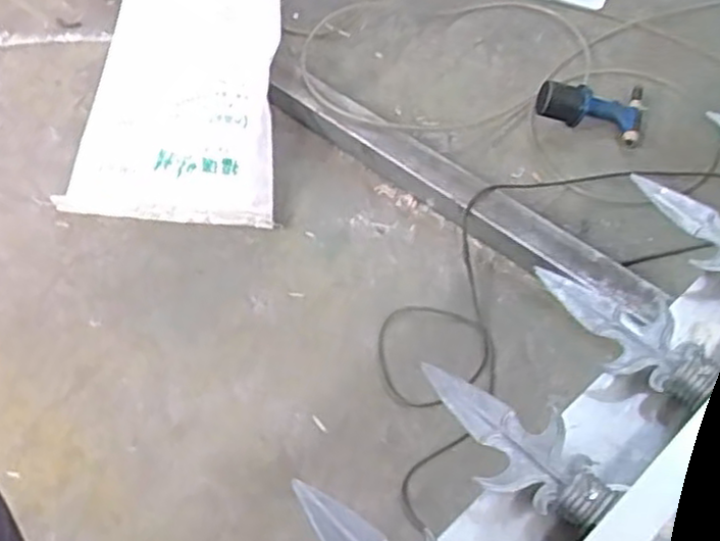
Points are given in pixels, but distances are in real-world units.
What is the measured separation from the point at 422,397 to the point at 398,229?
1.124ft

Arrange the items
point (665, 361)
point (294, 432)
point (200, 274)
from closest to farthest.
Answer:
point (665, 361)
point (294, 432)
point (200, 274)

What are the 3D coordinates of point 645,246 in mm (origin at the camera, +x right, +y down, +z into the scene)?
(521, -44, 1404)

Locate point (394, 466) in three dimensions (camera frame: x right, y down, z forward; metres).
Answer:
(0.054, 0.312, 1.223)

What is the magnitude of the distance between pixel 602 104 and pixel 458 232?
0.382 meters

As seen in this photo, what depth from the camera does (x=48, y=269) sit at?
143.7 centimetres

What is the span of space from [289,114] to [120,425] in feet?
2.201

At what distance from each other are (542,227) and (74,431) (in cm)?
86.2

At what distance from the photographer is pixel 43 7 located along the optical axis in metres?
1.890

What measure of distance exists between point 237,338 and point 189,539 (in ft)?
1.124

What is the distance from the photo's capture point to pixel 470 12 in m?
1.657

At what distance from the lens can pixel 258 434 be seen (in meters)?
1.237

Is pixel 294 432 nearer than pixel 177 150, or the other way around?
pixel 294 432

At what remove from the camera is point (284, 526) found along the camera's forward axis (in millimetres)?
1157

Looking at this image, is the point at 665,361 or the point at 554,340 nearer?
the point at 665,361

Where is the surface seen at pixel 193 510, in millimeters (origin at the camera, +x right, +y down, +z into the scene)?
(-259, 373, 1193)

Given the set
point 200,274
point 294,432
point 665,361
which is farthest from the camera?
point 200,274

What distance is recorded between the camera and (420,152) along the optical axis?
1.420m

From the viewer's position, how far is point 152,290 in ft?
4.659

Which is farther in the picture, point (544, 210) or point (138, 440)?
point (544, 210)

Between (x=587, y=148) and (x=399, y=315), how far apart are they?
51.2 centimetres

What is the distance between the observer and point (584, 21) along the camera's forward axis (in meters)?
1.697

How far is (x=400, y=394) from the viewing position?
1.256 m
